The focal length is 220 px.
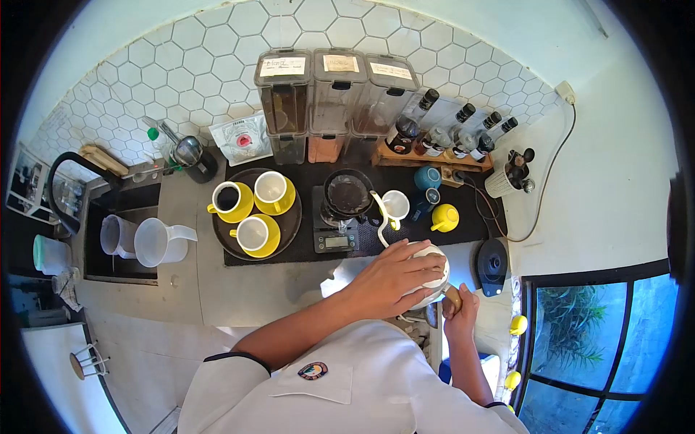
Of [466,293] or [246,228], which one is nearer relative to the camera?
[466,293]

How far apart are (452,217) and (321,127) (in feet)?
1.614

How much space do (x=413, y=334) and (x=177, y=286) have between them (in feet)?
5.009

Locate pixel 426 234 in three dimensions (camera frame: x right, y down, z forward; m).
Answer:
(0.268, 0.022, 0.702)

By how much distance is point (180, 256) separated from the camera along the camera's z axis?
535 millimetres

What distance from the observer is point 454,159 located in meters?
0.698

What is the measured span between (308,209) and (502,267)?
0.790 metres

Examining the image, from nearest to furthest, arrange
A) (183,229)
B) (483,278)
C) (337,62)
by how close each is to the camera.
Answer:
(337,62) → (183,229) → (483,278)

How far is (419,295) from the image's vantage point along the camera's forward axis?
307mm

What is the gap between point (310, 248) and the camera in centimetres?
61.9

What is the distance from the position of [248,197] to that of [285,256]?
20.3 cm

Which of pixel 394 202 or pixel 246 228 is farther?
pixel 394 202

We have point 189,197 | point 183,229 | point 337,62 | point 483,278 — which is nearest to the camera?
point 337,62

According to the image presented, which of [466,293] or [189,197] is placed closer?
[466,293]

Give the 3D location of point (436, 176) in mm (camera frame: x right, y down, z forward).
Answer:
(305, -173, 690)

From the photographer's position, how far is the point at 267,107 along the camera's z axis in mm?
385

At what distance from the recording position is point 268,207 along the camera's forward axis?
0.606 meters

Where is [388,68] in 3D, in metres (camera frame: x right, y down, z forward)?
(0.086, -0.320, 0.357)

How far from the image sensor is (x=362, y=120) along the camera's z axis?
509 millimetres

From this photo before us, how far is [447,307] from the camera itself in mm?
373

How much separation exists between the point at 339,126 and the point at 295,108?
0.470 feet

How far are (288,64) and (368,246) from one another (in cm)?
52.6

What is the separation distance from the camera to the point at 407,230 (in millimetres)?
689
